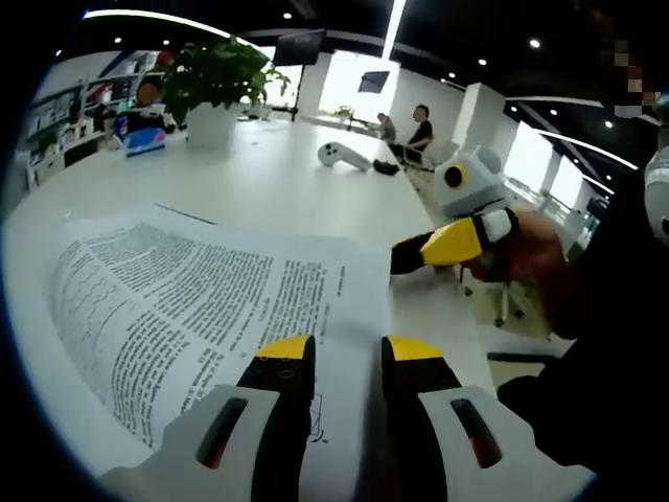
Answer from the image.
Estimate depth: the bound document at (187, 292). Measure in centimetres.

12.5cm.

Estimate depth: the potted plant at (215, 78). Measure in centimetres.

33.4cm.

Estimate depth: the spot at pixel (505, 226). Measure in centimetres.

14.2cm.

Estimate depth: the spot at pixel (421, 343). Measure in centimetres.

9.5cm.

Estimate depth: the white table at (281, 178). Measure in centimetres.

36.7cm.

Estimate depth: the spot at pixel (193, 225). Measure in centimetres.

18.8cm.

